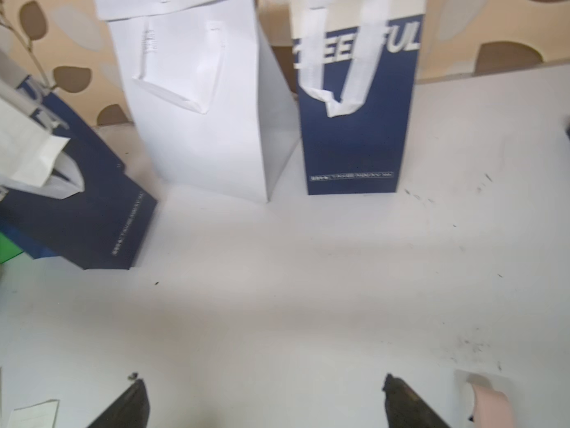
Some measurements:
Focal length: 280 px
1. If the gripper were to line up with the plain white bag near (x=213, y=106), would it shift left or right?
left
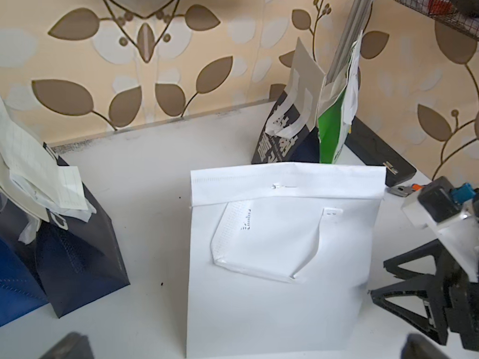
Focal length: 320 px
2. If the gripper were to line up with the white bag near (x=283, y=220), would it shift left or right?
right
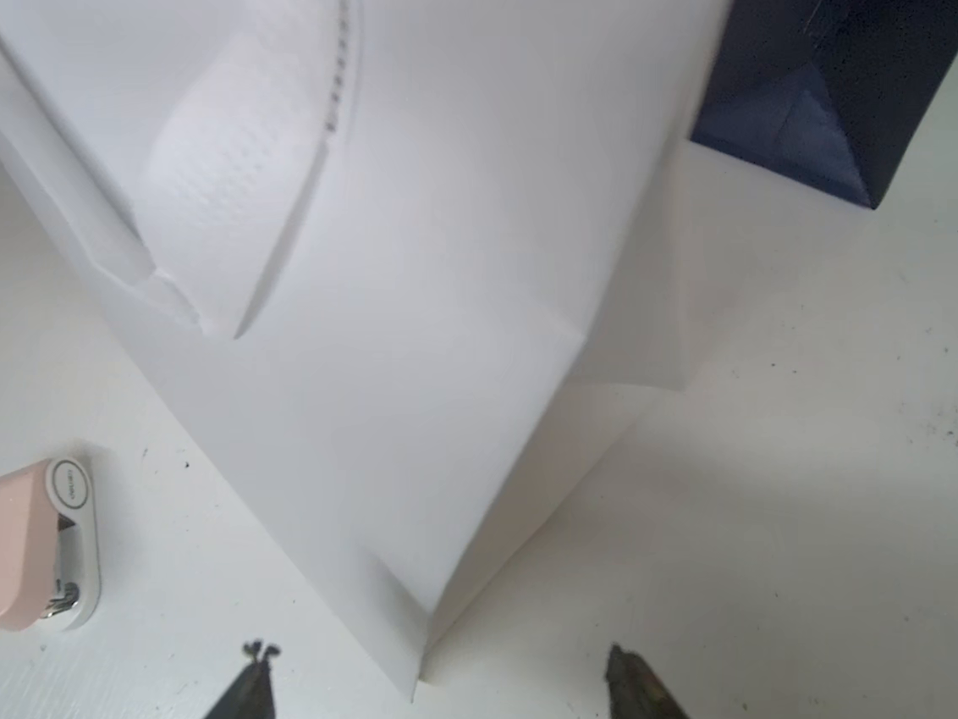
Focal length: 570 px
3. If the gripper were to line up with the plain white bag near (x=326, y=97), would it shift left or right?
left
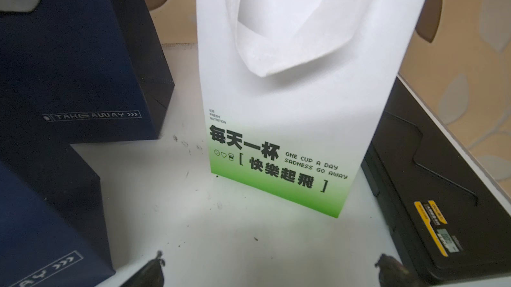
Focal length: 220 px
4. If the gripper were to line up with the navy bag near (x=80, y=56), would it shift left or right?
left
